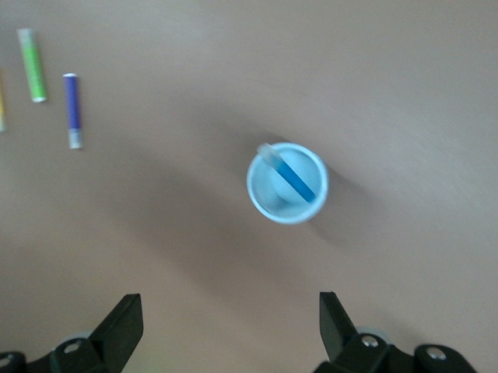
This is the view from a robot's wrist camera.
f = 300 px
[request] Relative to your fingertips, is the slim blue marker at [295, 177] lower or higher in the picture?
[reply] In the picture, the slim blue marker at [295, 177] appears higher than the fingertips.
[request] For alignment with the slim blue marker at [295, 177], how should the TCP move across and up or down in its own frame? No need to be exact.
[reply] It's 7 cm to the right and 5 cm up in the gripper's frame.
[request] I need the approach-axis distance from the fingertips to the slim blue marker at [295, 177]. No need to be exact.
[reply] 22 cm in the pointing direction.
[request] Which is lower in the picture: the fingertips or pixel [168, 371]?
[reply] In the picture, pixel [168, 371] appears lower than the fingertips.
